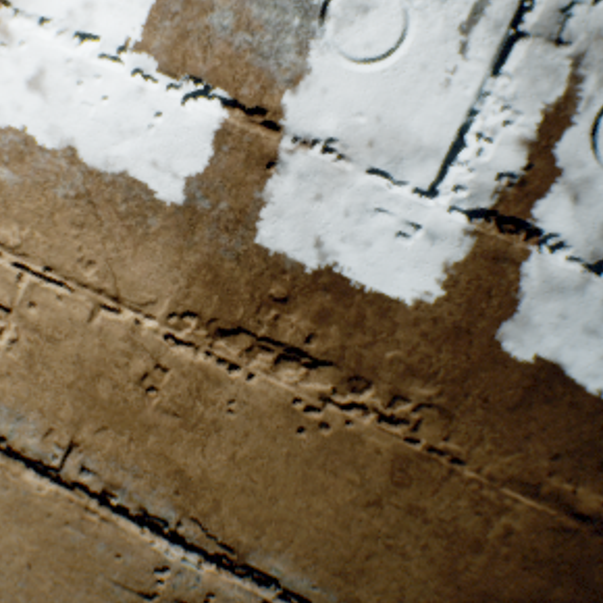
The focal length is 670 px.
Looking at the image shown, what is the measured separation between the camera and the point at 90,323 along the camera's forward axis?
38.2 inches

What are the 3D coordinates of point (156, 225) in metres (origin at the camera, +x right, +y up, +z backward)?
(-0.21, 0.11, -0.92)

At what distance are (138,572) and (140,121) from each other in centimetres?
70

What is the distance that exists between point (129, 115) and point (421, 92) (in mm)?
394

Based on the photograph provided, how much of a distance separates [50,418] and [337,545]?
1.53 feet

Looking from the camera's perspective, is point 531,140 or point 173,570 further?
point 173,570

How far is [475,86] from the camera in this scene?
85cm

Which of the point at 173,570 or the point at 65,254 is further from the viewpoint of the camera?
the point at 173,570

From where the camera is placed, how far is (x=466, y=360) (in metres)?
0.96

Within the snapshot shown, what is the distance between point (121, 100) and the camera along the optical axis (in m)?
0.87

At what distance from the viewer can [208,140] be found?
2.90 feet

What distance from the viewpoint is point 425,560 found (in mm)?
1046

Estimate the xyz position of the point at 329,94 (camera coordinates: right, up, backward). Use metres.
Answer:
(0.04, 0.28, -0.86)

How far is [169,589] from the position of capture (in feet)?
3.57

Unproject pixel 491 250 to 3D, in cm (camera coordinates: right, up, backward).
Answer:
(25, 8, -91)

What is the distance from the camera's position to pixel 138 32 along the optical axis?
845mm

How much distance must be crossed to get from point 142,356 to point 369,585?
471 millimetres

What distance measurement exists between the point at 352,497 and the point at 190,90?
2.05 feet

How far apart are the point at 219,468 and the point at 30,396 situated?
31cm

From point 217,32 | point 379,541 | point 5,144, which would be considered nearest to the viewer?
point 217,32

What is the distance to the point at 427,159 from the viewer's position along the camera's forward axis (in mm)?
878

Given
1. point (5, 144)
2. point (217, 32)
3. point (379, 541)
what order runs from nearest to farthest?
point (217, 32) < point (5, 144) < point (379, 541)

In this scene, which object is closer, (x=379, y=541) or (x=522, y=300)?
(x=522, y=300)
